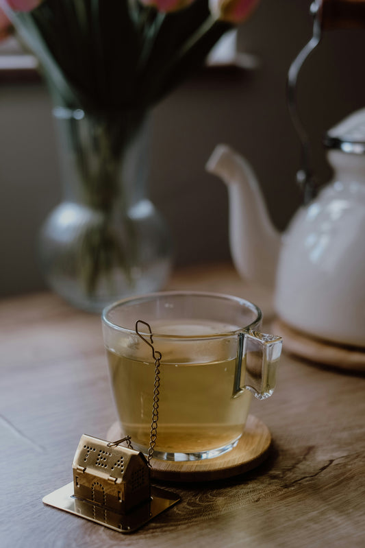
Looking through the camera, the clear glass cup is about 61.5 cm away.
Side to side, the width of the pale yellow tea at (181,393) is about 8.0 cm.
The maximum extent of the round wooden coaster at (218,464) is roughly 9.5 cm.
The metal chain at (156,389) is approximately 0.3 cm in width.
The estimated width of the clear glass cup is 10.2 cm.
